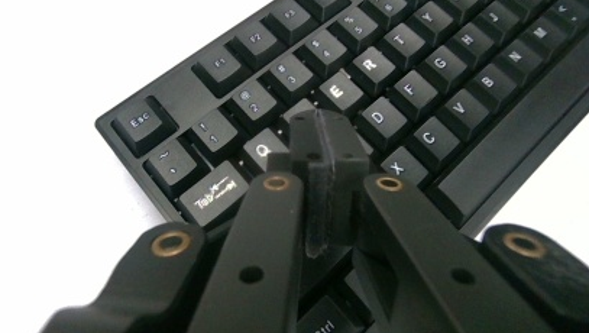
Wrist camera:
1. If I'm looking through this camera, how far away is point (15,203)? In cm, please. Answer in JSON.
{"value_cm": 12.4}
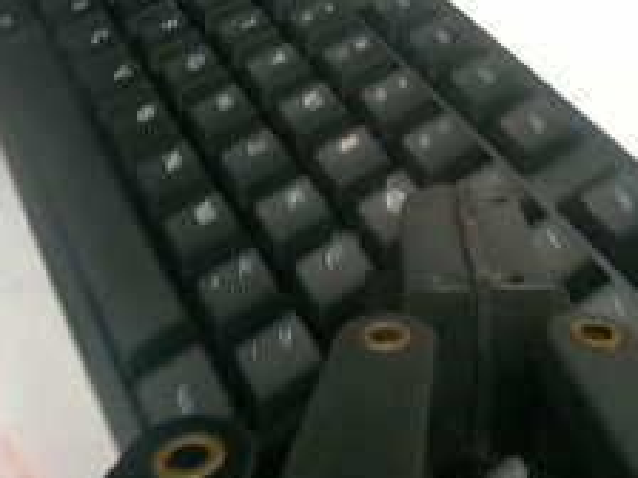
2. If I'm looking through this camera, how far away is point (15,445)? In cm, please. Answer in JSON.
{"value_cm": 14.8}
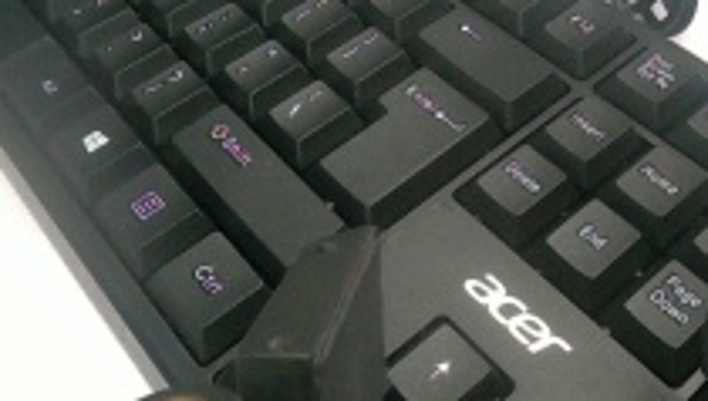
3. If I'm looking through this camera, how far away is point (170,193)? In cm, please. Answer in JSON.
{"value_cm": 15.7}
